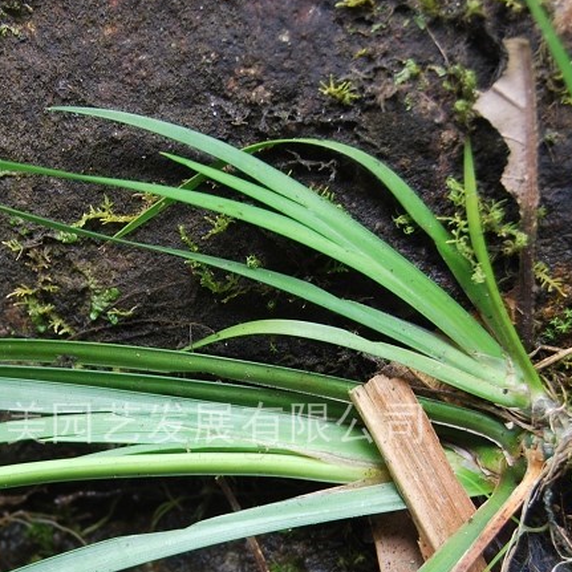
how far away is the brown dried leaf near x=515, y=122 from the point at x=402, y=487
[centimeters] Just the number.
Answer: 8.7
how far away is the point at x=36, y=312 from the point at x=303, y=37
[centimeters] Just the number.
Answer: 9.3
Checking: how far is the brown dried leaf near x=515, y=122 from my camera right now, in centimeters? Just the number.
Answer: 26.6
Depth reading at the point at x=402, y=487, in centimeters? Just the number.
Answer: 26.5
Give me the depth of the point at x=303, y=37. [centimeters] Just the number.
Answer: 27.7
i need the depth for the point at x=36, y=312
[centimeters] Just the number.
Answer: 29.7
